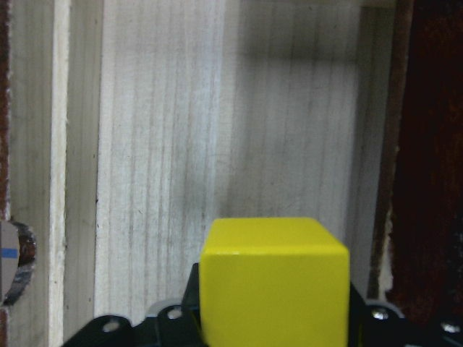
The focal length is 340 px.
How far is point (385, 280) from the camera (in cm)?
13.4
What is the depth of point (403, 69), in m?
0.125
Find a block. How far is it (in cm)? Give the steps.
Pixel: (273, 274)
Opposite edges: (200, 282), (349, 282)
Size in pixels = 349 - 200 = 149 px
Real size ≈ 5.1 cm
Distance from the camera = focal length * real size / size in pixels = 340 * 5.1 / 149 = 11.6 cm
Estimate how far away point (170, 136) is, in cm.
21.2
